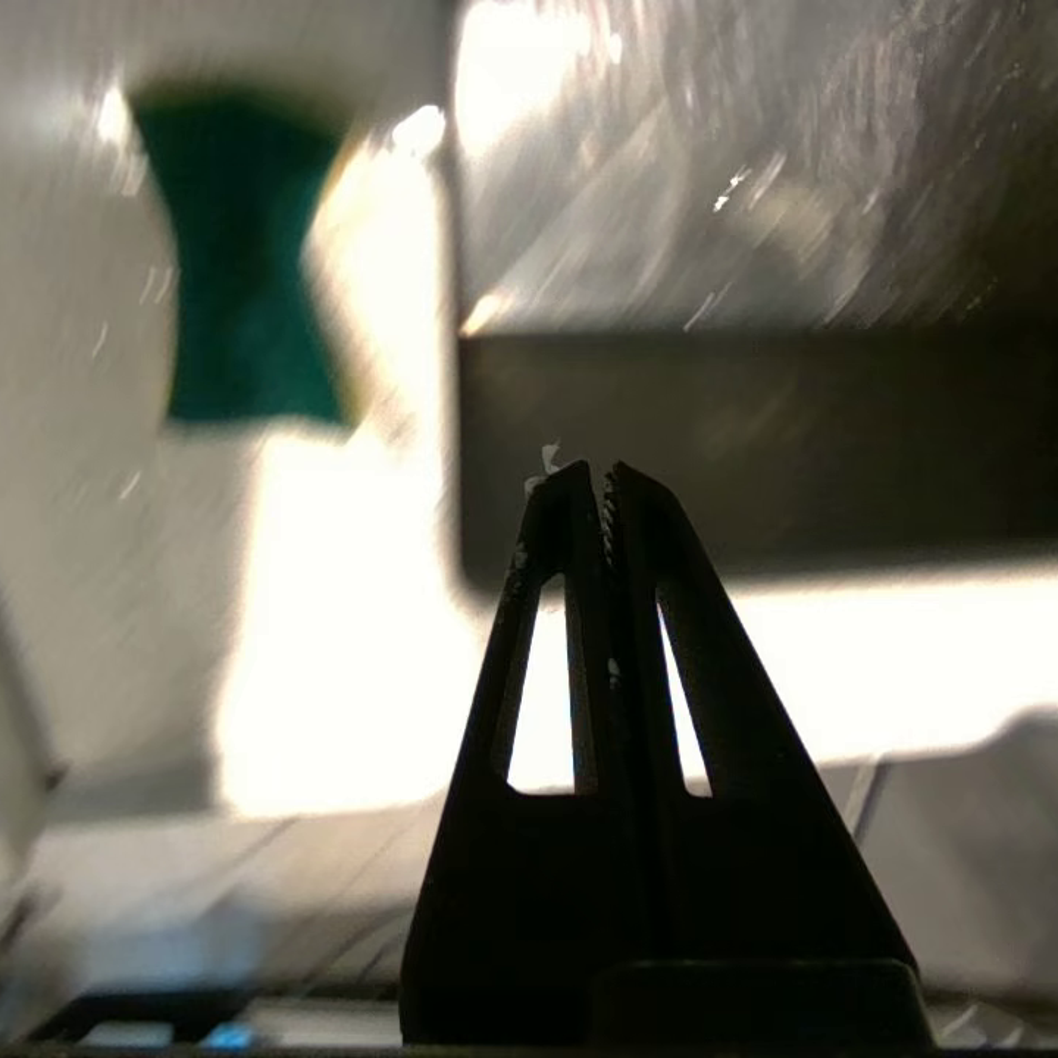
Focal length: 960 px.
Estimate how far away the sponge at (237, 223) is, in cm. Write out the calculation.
Real span ≈ 8.6 cm
Edge pixels: (235, 90), (242, 419)
Apparent span = √((242 − 235)² + (419 − 90)²) = 329 px
Distance from the camera = focal length × real span ÷ apparent span = 960 × 8.6 ÷ 329 = 25.1 cm
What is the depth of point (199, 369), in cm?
26.6
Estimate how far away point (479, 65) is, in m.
0.424
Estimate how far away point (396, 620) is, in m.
0.335
